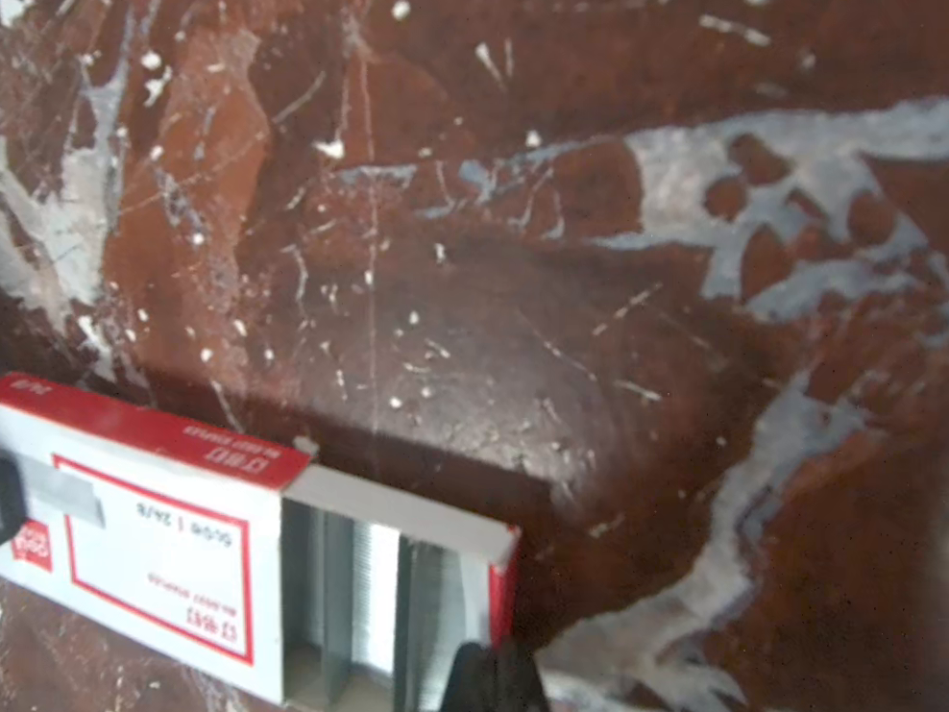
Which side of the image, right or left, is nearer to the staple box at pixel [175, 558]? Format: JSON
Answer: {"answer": "left"}
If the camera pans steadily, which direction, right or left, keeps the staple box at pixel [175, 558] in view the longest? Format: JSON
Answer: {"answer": "left"}
